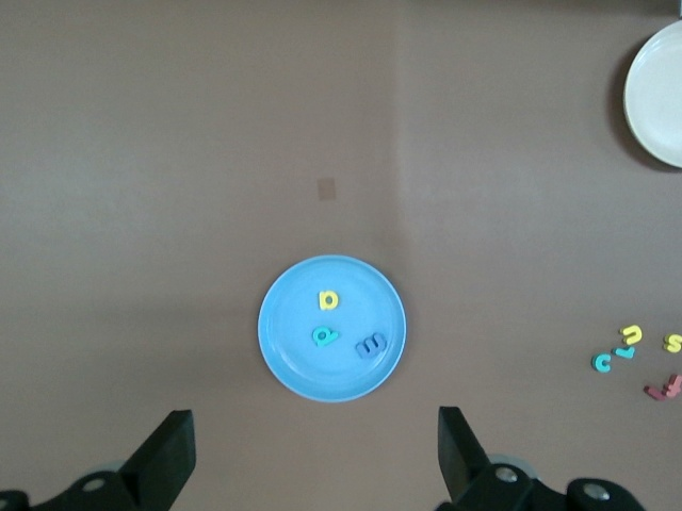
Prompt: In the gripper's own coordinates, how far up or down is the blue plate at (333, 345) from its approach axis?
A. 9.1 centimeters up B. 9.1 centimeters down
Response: B

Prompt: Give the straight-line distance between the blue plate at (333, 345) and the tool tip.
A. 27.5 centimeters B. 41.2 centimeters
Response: B

